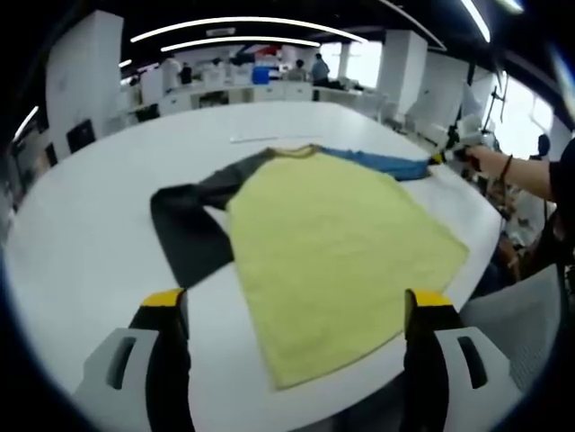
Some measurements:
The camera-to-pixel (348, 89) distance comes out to 2.33 m.
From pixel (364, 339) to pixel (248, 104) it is 1.05 m.
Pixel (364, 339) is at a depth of 0.15 m.
